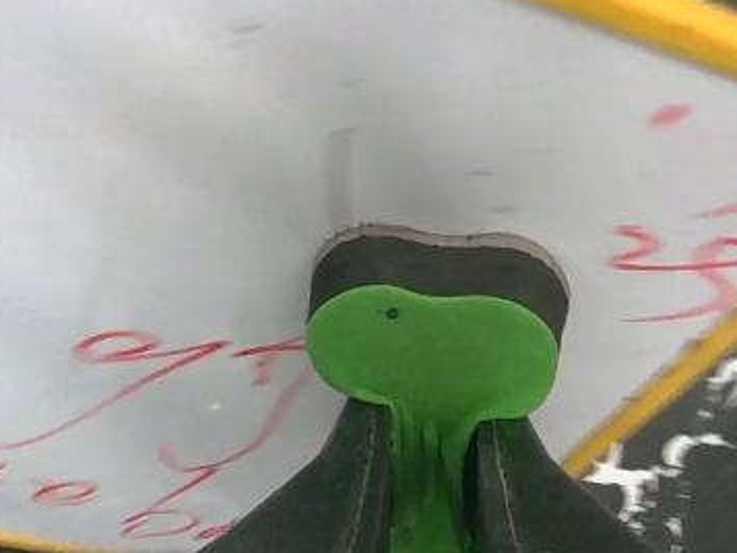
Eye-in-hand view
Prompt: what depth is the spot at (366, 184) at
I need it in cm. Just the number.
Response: 12.3

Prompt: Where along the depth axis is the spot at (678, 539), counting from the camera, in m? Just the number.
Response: 0.255

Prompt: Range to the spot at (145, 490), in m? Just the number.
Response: 0.210

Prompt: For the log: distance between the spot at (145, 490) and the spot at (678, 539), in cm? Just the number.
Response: 15.2

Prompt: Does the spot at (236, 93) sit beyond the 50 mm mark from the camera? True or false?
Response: true

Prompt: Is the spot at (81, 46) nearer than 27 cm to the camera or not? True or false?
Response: true

